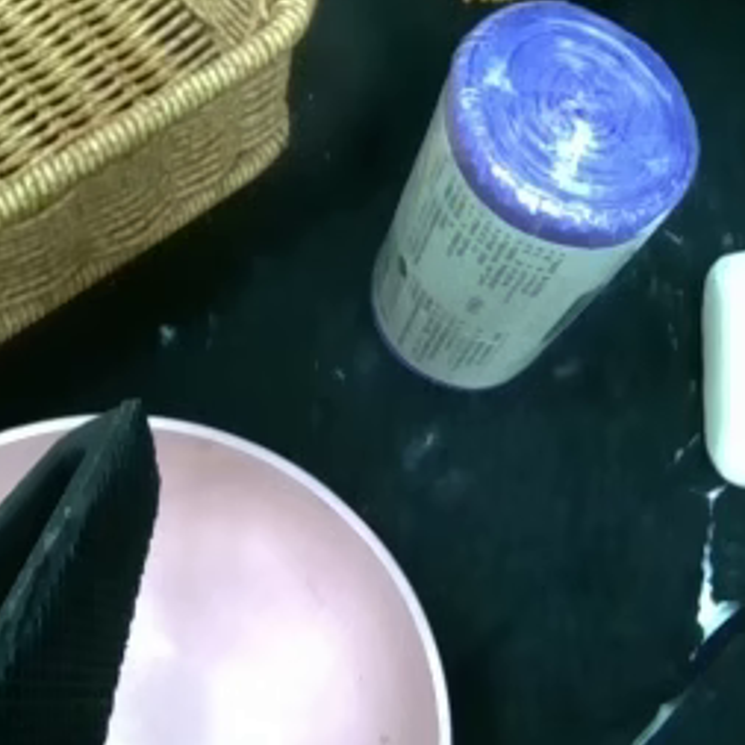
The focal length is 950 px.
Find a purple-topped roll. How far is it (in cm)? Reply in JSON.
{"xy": [555, 166], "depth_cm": 22.0}
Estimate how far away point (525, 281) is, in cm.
24.5
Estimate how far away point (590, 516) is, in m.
0.321
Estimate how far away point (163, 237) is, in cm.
31.4
